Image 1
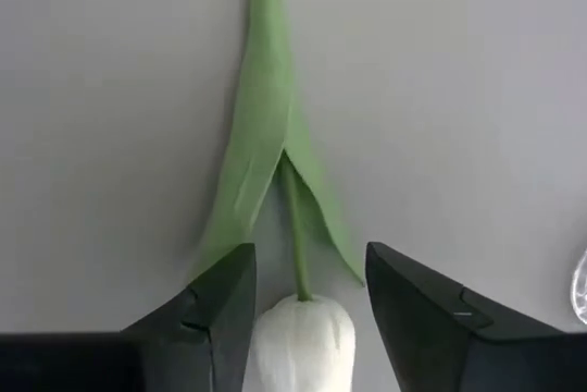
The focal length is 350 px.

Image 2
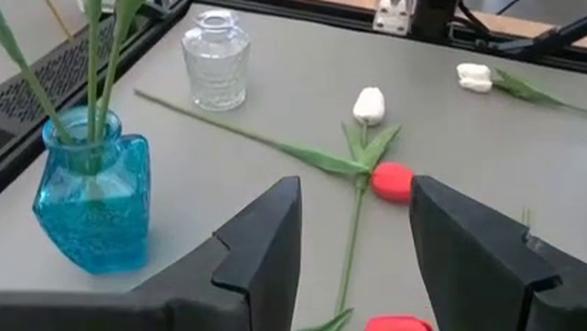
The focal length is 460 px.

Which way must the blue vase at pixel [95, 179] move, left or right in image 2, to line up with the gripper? right
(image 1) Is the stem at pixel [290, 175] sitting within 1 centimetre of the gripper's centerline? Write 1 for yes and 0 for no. 0
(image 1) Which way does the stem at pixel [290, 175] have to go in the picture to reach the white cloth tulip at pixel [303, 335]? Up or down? down
